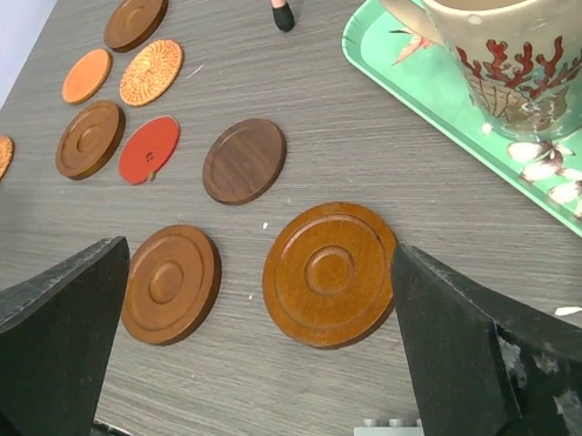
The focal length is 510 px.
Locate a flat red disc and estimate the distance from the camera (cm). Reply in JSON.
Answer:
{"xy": [149, 148], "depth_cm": 55.1}

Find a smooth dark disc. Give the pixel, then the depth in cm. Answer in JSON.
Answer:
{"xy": [243, 160], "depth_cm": 46.9}

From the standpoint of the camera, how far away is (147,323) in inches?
17.39

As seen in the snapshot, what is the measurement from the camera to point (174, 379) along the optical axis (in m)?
0.416

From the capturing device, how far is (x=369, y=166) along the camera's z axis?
1.337 ft

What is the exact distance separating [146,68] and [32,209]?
9.01 inches

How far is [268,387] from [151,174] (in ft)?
0.881

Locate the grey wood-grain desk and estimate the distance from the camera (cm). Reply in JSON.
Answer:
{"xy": [375, 148], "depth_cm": 41.1}

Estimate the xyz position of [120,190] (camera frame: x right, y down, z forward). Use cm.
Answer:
(-18.9, -3.0, 55.2)

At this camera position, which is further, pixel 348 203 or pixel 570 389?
pixel 348 203

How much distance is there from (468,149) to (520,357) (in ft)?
0.981

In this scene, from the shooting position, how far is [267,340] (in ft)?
1.276

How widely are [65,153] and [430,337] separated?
611 millimetres

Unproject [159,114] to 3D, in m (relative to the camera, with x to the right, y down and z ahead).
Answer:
(-0.152, -0.119, 0.573)

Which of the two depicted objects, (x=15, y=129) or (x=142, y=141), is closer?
(x=142, y=141)

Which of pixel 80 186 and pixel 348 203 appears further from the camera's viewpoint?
pixel 80 186

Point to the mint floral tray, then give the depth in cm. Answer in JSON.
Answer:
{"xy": [422, 66], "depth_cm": 41.7}

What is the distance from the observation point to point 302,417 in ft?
1.157

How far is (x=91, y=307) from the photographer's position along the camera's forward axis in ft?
0.391

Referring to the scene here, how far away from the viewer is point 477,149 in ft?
1.189

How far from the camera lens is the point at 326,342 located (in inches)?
14.04
